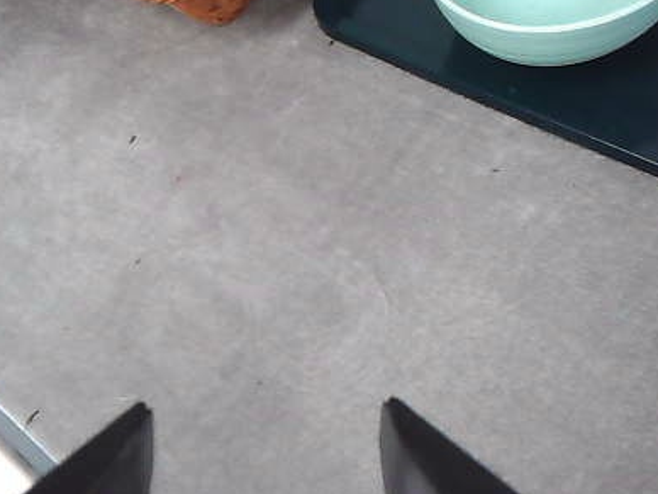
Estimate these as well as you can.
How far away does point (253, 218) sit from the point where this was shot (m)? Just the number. 0.377
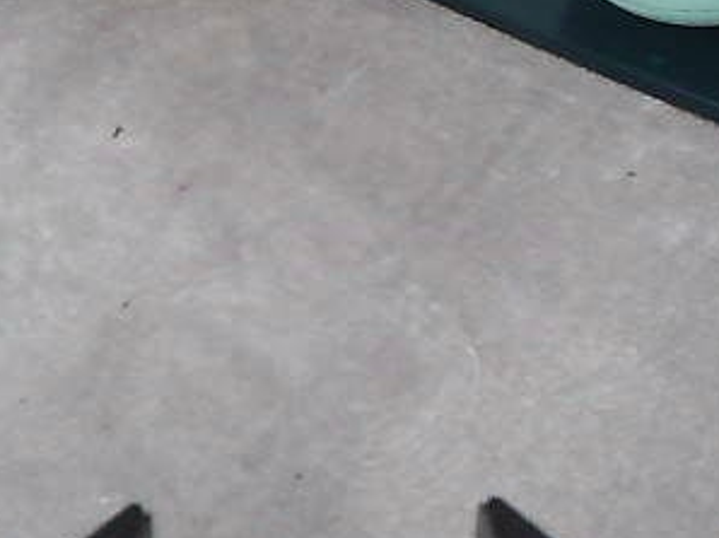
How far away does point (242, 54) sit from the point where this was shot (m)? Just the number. 0.423
